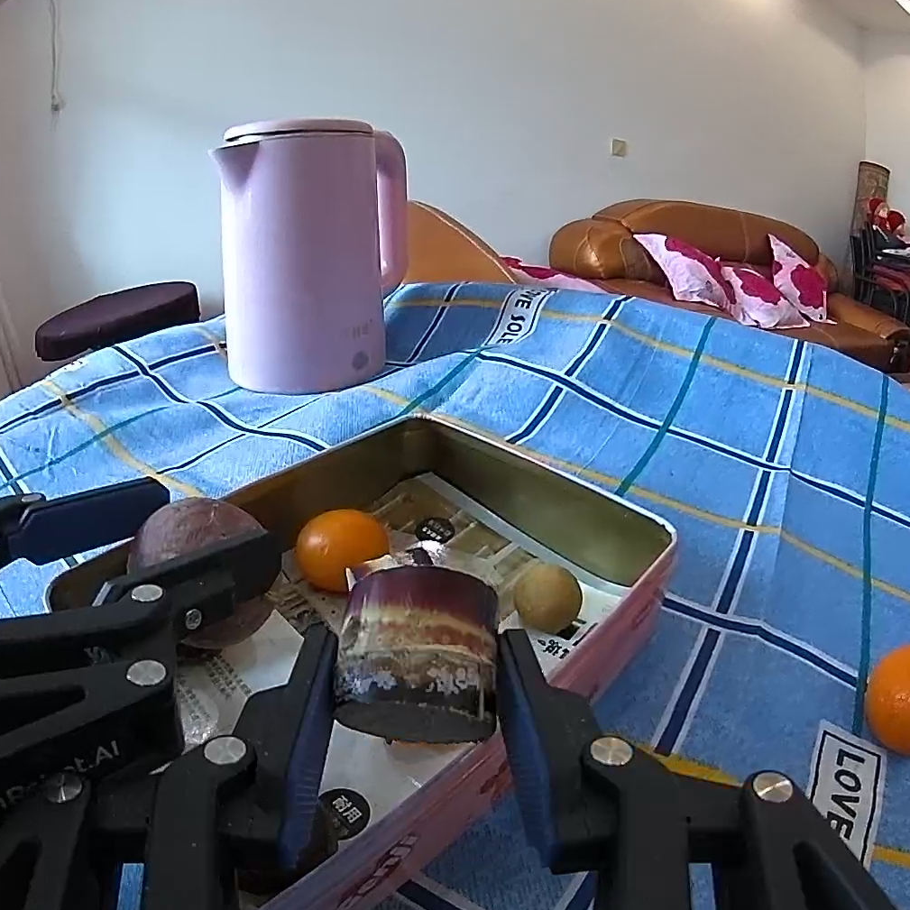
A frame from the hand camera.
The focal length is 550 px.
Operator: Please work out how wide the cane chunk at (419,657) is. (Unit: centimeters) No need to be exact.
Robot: 3
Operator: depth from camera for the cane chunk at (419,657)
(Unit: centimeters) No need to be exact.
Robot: 10
